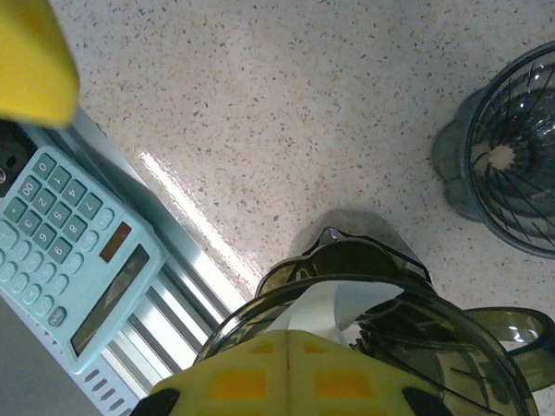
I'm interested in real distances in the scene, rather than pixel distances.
Straight-line distance, the spot at pixel (416, 131) to the spot at pixel (457, 344)? Answer: 18 cm
The spot at pixel (457, 344) — depth? Answer: 11 cm
Along the viewing direction, how far away is the spot at pixel (210, 181)? Answer: 28 cm
What distance is the spot at pixel (471, 132) from the camera at? Answer: 17 cm
Depth estimate for the spot at pixel (350, 231), please. Answer: 27 cm
What's the camera depth reading for the spot at pixel (416, 131)? Answer: 26 cm
